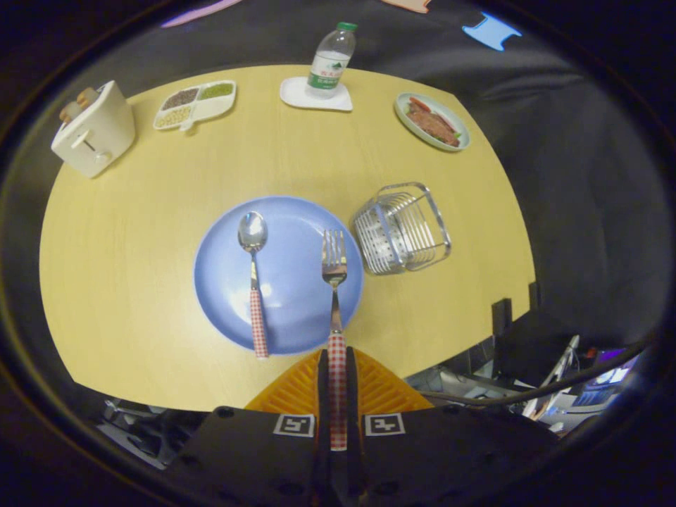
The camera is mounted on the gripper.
How far is the spoon at <253, 281> from where the picture was taken?
Answer: 270 millimeters
distance camera the fork at <333, 263>
Answer: 198 millimeters
From the blue plate at <293, 309>, how far is the fork at <333, 263>?
Answer: 120 millimeters
